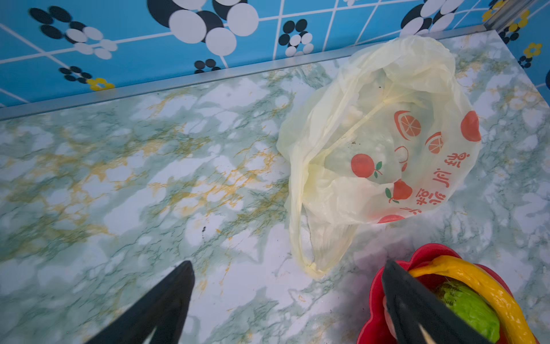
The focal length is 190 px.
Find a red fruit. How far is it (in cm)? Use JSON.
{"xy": [470, 122], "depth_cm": 28.5}
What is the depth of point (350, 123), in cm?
37.9
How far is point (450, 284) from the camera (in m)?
0.262
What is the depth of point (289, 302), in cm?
28.4
